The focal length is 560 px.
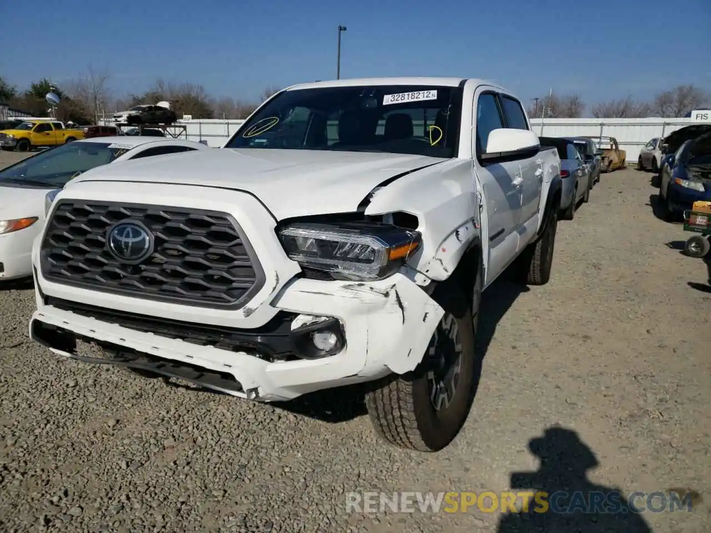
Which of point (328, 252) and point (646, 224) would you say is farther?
point (646, 224)

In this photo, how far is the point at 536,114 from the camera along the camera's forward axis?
51.1 metres

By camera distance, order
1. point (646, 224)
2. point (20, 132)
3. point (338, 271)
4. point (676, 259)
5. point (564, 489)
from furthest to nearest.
point (20, 132)
point (646, 224)
point (676, 259)
point (564, 489)
point (338, 271)

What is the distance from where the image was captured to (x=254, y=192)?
7.16 feet

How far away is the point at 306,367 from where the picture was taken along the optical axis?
2137 mm

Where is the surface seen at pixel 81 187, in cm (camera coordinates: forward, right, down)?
(247, -121, -35)

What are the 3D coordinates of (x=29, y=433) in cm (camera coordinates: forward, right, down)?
(292, -170, 87)

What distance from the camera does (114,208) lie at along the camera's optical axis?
2.32 metres

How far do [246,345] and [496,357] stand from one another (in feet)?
7.82

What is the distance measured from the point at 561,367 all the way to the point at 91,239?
121 inches

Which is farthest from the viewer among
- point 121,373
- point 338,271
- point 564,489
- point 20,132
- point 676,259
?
point 20,132

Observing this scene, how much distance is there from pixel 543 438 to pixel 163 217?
221 centimetres

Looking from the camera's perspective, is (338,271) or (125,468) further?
(125,468)

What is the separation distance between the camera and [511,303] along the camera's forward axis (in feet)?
17.5

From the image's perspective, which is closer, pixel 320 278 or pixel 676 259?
pixel 320 278

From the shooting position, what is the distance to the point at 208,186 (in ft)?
7.35

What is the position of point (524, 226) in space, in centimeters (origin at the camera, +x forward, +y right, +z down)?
(435, 131, -31)

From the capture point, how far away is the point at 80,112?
54.5 metres

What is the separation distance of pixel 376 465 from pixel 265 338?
3.30 ft

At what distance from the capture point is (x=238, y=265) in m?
2.11

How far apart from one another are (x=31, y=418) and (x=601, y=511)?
2920 millimetres

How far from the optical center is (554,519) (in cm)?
238

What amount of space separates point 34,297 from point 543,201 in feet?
15.7
